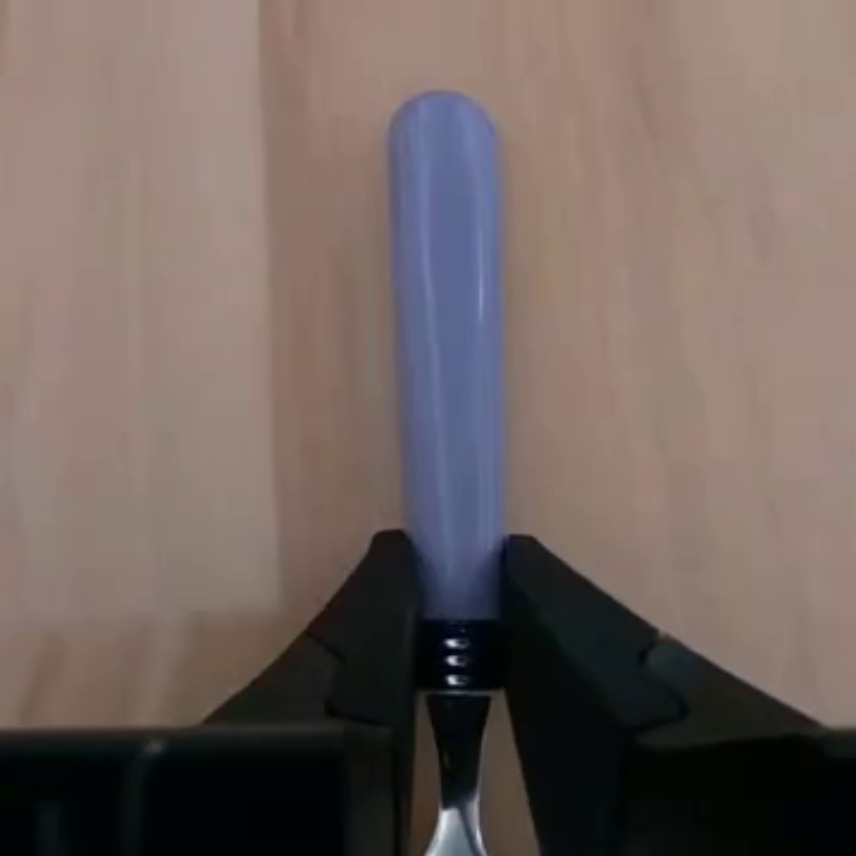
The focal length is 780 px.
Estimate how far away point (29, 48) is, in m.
0.127
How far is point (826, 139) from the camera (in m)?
0.124
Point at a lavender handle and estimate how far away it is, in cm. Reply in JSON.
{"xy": [444, 182], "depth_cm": 11.1}
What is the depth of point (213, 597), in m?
0.106
